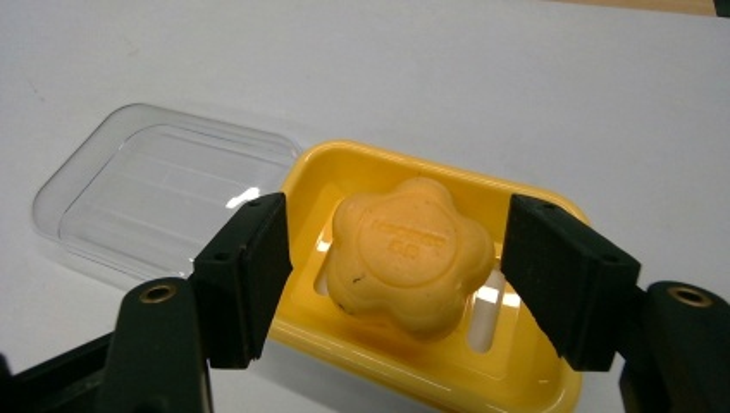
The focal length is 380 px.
A gripper closing on the yellow flower-shaped soap at pixel (x=410, y=253) needs an opening of about 2.4 inches.
From the lens, the yellow flower-shaped soap at pixel (x=410, y=253) is about 5.3 inches away.
The depth of the yellow soap dish at pixel (x=519, y=381) is 5.4 inches.
